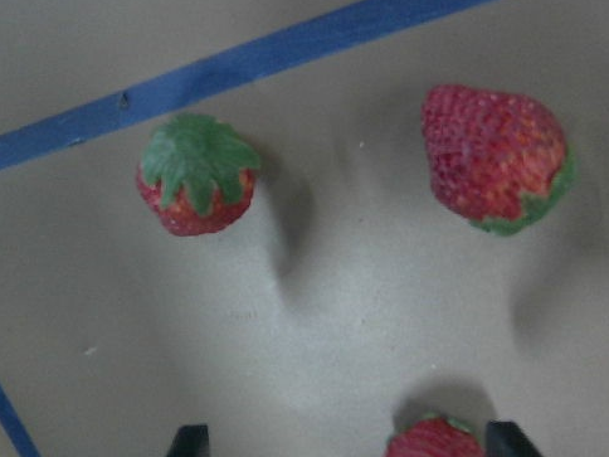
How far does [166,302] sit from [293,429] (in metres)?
0.061

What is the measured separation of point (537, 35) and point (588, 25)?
0.011 meters

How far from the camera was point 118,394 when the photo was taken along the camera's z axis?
0.207 meters

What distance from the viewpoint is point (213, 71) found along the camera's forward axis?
160 millimetres

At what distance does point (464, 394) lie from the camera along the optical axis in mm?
180

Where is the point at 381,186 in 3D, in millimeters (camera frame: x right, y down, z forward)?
(21, -11, 162)

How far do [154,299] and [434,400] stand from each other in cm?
9.5

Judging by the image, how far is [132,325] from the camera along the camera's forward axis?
0.195m

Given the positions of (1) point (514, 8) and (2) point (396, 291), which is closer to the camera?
(1) point (514, 8)

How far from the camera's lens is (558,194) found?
130 millimetres

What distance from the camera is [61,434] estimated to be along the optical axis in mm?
220

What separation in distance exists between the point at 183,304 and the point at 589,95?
0.429ft

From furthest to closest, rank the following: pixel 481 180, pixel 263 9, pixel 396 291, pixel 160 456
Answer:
1. pixel 160 456
2. pixel 396 291
3. pixel 263 9
4. pixel 481 180

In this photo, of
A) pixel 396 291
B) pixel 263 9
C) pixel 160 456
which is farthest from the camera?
pixel 160 456

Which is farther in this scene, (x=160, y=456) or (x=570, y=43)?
(x=160, y=456)

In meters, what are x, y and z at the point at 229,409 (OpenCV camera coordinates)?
(-0.026, 0.062, 0.200)

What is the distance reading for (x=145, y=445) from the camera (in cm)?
21.4

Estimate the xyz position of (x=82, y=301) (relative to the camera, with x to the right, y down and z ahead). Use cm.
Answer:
(-7.5, 2.5, 19.6)

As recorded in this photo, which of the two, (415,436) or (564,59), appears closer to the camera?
(564,59)

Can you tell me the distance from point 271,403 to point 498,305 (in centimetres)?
8.1

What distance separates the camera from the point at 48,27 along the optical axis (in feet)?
0.539

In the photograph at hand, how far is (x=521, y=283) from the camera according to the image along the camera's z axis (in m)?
0.164

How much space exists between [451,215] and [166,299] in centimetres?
9.3
